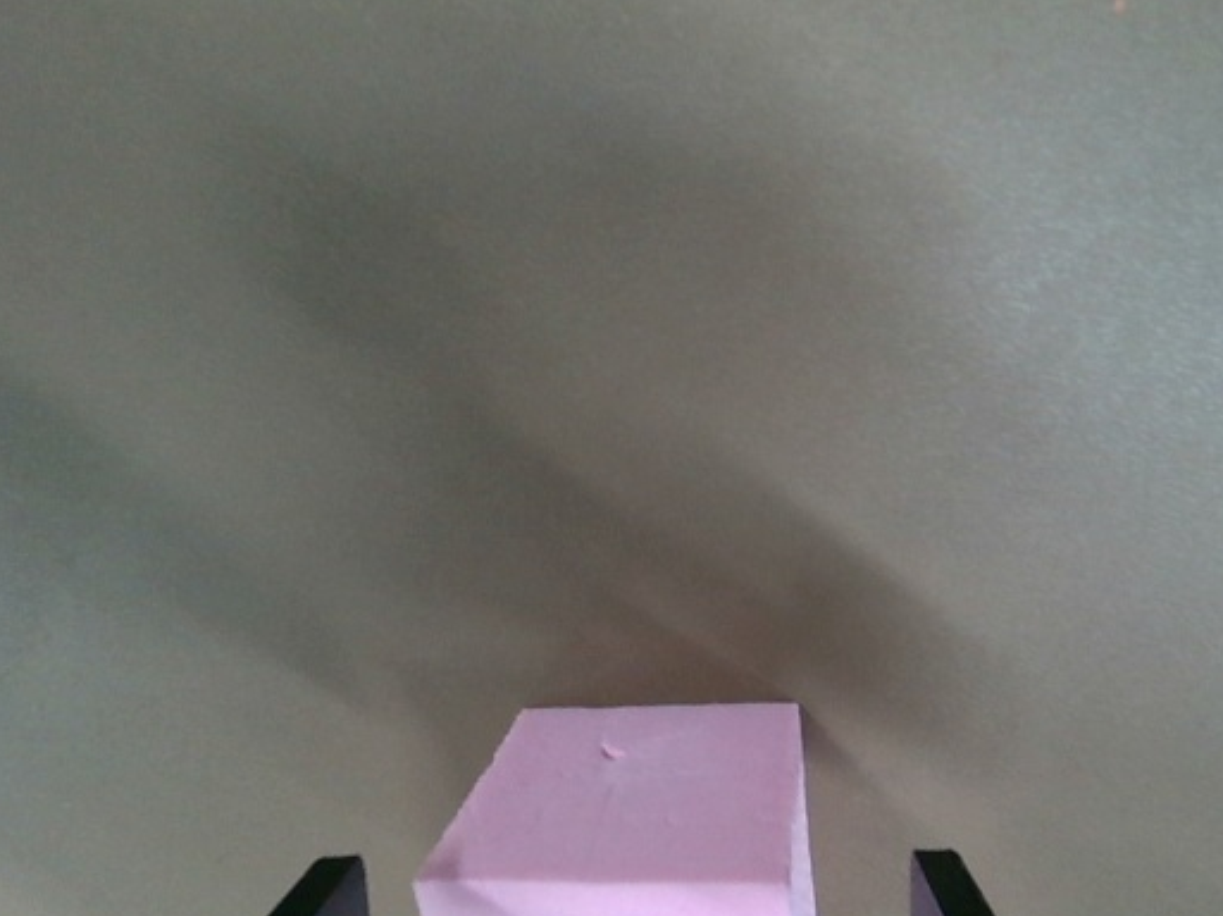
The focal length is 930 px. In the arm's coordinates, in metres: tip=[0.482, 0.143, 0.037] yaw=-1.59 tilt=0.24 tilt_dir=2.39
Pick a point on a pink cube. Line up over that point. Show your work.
Pink cube: pixel (635, 912)
Spot straight below the gripper: (640, 869)
Error right in the picture ≈ 0.004 m
Error up in the picture ≈ 0.007 m (measured parallel to the ground, though from here the point appears below the landing spot)
Picture right, in the arm's axes = (cos(yaw), sin(yaw)) = (cos(-1.59), sin(-1.59)) = (-0.019, -1.000)
Picture up, in the arm's axes = (-sin(yaw), cos(yaw)) = (1.000, -0.019)
Move = error right · picture right + error up · picture up = 0.004 · (-0.019, -1.000) + 0.007 · (1.000, -0.019) = (0.007, -0.004) m
New position = tip + move = (0.482, 0.143) + (0.007, -0.004) = (0.489, 0.139) m
Length of the move = √(0.007² + (-0.004)²) = 0.008 m
Lined up already (within 0.02 m)? 0.008 < 0.02, so yes
